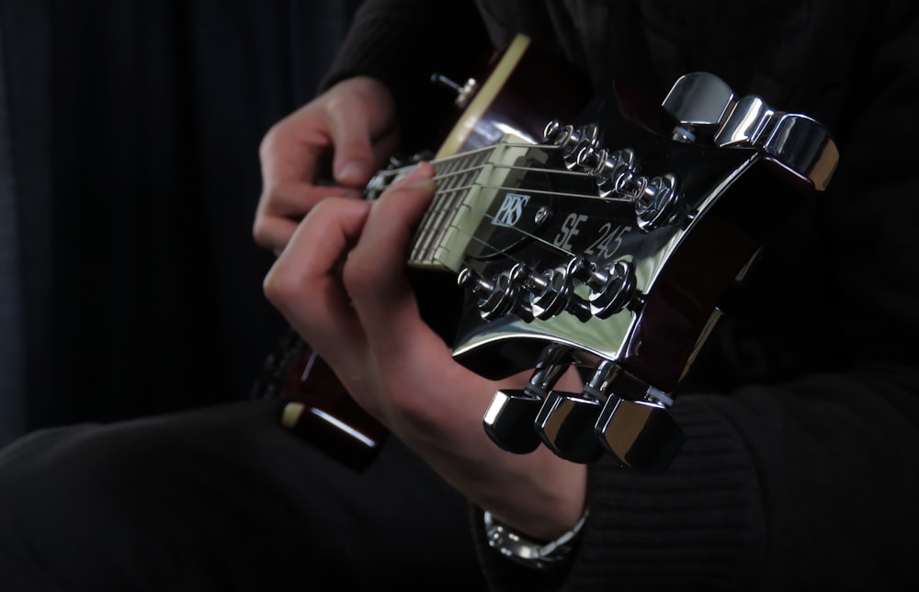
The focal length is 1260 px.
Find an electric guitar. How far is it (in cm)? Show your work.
Pixel: (583, 256)
Edges: (325, 440), (799, 114)
Apparent size = sqrt((799 - 325)**2 + (440 - 114)**2) = 575 px
Real size ~ 45.0 cm
Distance from the camera = focal length * real size / apparent size = 1260 * 45.0 / 575 = 98.6 cm
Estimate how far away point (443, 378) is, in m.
1.236
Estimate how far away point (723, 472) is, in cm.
123.9
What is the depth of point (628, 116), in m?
1.049
